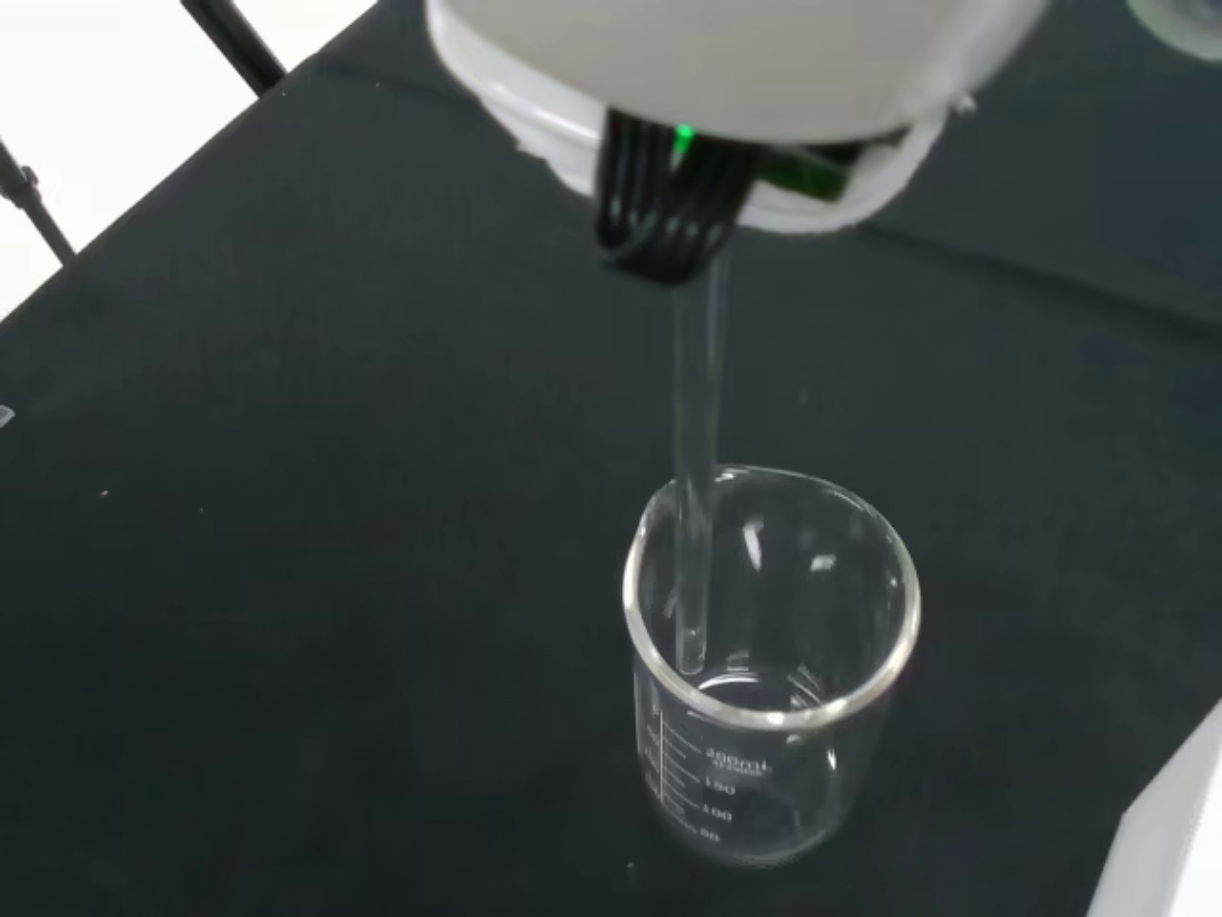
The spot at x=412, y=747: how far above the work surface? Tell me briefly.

It's 0 millimetres up.

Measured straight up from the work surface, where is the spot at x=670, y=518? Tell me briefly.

It's 89 millimetres up.

